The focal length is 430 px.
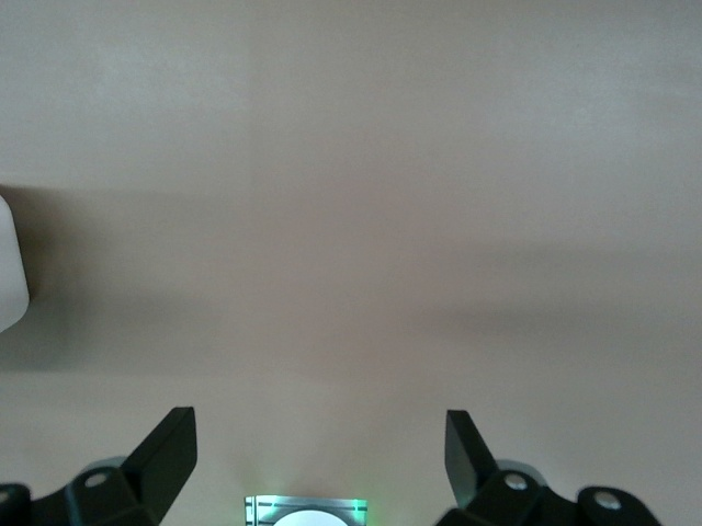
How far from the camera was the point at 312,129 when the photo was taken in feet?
1.686

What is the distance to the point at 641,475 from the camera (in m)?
0.657

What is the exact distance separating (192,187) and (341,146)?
0.196m

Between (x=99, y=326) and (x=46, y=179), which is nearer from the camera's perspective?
(x=46, y=179)

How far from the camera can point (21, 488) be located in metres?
0.139

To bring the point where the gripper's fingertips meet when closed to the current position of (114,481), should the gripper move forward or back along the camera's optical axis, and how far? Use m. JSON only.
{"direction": "back", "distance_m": 0.053}

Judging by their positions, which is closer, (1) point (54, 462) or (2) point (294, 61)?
(2) point (294, 61)

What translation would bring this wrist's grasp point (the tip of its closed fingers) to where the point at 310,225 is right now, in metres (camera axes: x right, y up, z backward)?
(-0.044, 0.111, -0.385)

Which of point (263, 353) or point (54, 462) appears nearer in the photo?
point (263, 353)

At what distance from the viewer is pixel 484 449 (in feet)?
0.390

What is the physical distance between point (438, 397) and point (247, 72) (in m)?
0.504

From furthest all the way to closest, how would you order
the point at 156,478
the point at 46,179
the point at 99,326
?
1. the point at 99,326
2. the point at 46,179
3. the point at 156,478

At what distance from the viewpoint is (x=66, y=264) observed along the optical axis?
0.566 metres

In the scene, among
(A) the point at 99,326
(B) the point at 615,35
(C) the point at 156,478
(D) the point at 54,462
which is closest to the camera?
(C) the point at 156,478

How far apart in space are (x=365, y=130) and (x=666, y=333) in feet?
1.647

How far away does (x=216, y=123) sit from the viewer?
51.2cm

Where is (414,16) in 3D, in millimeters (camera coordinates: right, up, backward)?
(68, 282, -479)

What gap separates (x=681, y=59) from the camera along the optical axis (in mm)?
491

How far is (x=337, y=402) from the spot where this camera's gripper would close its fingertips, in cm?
48.2

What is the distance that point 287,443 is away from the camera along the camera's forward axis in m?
0.645

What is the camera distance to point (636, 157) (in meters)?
0.522

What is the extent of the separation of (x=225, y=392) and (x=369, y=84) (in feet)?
1.532

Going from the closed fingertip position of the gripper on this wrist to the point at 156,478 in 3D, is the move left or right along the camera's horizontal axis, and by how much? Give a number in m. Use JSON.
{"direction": "left", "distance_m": 0.046}

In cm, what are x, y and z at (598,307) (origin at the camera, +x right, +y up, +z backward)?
(33.6, -5.9, -57.8)

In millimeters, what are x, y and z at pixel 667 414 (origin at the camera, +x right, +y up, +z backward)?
(467, -224, -626)

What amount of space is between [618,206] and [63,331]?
77.0 centimetres

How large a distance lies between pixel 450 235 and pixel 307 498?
1.557 feet
